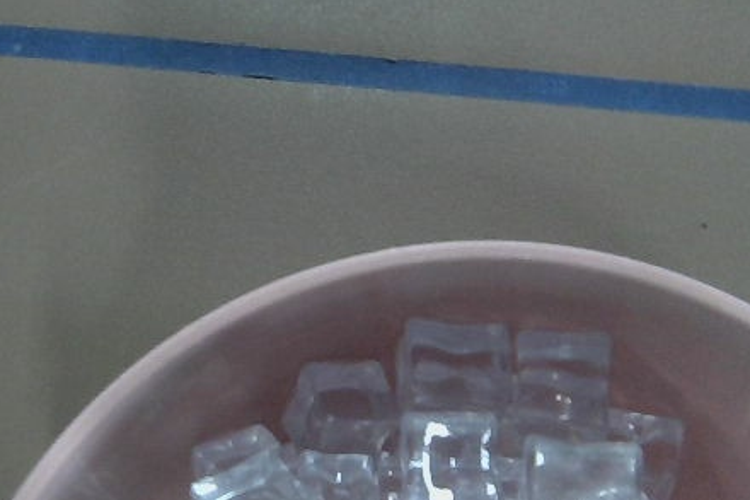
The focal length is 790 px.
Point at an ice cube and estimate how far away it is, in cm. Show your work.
Location: (452, 366)
Endpoints: (398, 365), (510, 365)
Span in pixels = 510 - 398 = 112 px
Physical span ≈ 2.6 cm
Distance = focal length * physical span / span in pixels = 790 * 2.6 / 112 = 18.3 cm
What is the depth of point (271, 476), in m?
0.188
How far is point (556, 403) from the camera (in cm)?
18.1
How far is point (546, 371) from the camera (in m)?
0.182
